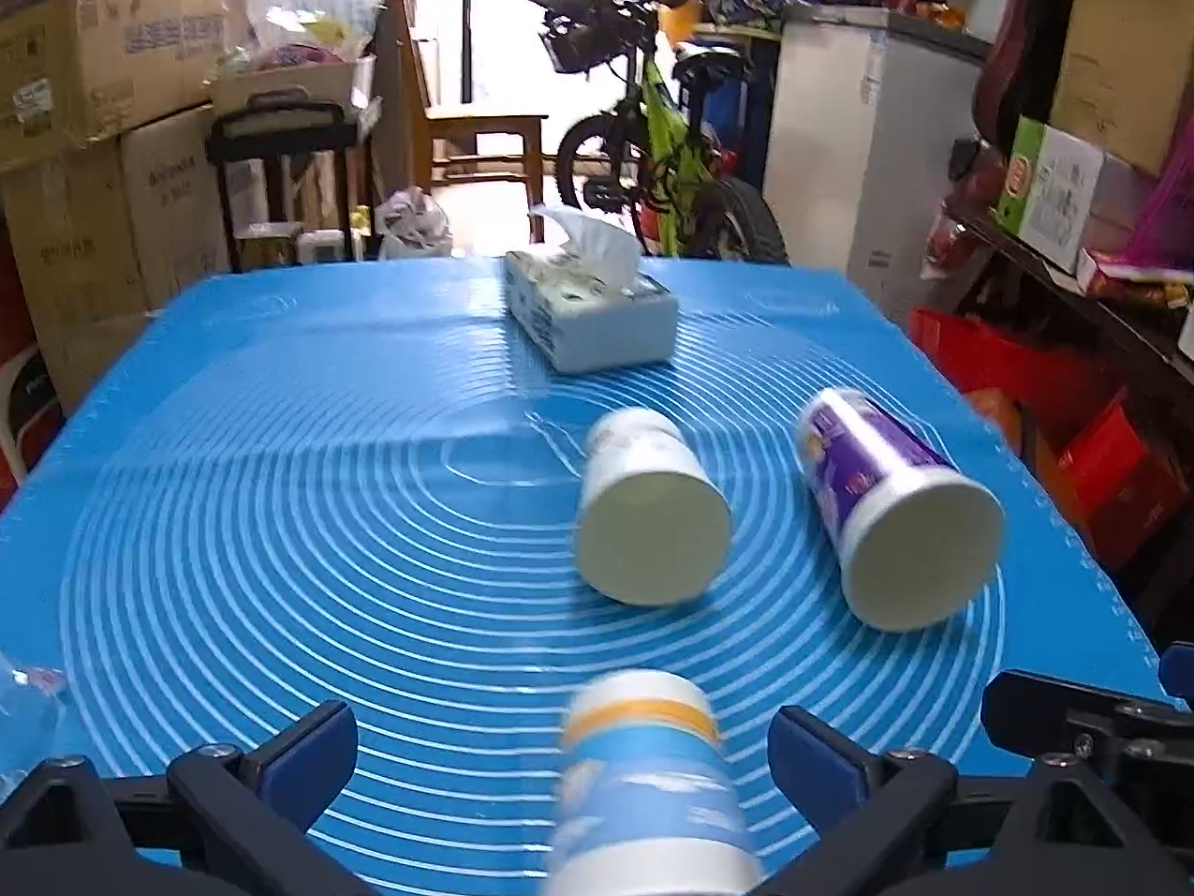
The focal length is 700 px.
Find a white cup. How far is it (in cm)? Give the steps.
Pixel: (650, 523)
Opposite edges: (580, 499), (730, 518)
Size in pixels = √((730 - 580)² + (518 - 499)²) = 151 px
Actual size ≈ 6.1 cm
Depth = focal length · actual size / size in pixels = 700 · 6.1 / 151 = 28.3 cm
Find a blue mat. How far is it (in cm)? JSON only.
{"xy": [238, 514], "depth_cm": 33.8}
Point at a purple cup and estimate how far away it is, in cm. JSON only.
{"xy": [893, 514], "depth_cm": 25.5}
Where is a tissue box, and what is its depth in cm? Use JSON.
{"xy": [589, 312], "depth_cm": 42.6}
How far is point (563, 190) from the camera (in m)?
1.645
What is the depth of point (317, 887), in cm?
6.3
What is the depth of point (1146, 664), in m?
0.275
